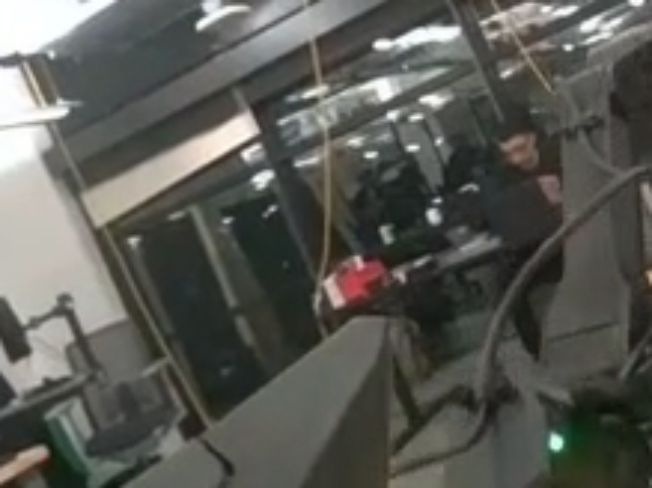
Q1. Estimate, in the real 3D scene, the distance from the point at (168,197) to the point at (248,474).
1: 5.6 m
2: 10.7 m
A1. 1

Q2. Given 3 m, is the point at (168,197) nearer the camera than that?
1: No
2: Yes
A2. 1

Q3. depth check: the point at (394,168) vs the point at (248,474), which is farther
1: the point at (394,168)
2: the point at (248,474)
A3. 1

